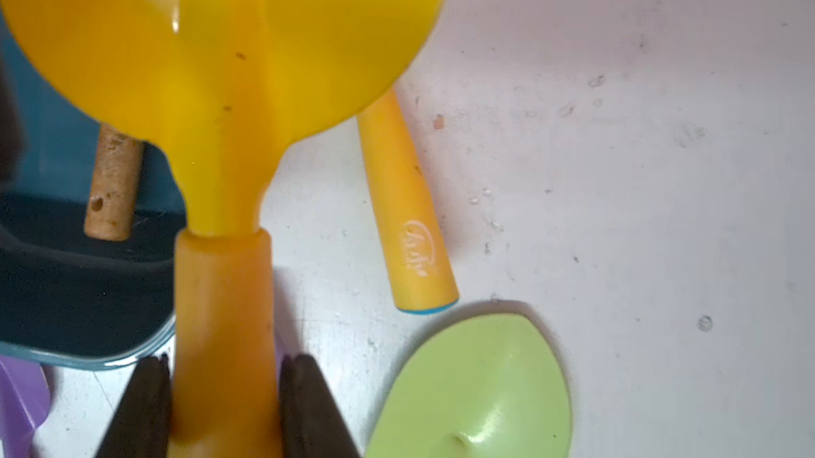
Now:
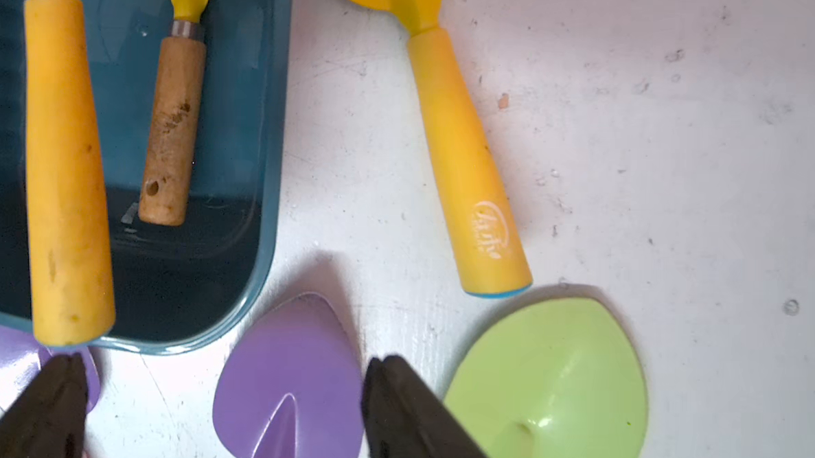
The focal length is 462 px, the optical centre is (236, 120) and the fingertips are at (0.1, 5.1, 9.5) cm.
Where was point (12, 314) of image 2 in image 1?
out of view
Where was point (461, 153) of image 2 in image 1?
[392, 173]
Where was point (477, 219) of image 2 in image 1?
[406, 237]
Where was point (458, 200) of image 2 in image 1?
[389, 218]
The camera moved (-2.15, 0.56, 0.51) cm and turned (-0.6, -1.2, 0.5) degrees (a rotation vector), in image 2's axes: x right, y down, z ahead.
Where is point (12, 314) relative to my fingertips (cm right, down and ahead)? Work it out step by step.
Match in image 1: out of view, so can't triangulate
Estimated depth ≈ 19.2 cm
Right of the camera ≈ -9.3 cm
Down from the camera ≈ 7.5 cm
Offset = (right, down, depth) − fingertips = (-9.3, 7.5, 19.2) − (0.1, 5.1, 9.5) = (-9.4, 2.4, 9.7) cm
Would the fingertips close on that exact spot? no
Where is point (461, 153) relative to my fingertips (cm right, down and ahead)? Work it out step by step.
Match in image 1: (392, 173)
Lens distortion: small
Corrected for the turn = (392, 173) rotated by (0.6, 1.2, -0.5) degrees = (403, 167)
Disparity in x = 403 − 461 = -58 px
Pixels from centre = 403 − 236 = 167 px
Depth = (focal length × move right − pixels from centre × move ahead) ÷ disparity = (462 × (-2.15) − 167 × 0.51) ÷ (-58) = (-993.3 − 85.17) ÷ (-58) = -1078.47 ÷ (-58) = 18.6 cm
Right of the camera = (x − centre x) × depth ÷ focal length = (461 − 236) × 18.6 ÷ 462 = 9.1 cm
Down from the camera = (y − centre y) × depth ÷ focal length = (153 − 120) × 18.6 ÷ 462 = 1.3 cm
Offset = (right, down, depth) − fingertips = (9.1, 1.3, 18.6) − (0.1, 5.1, 9.5) = (9.0, -3.8, 9.1) cm
Would the fingertips close on that exact spot? no
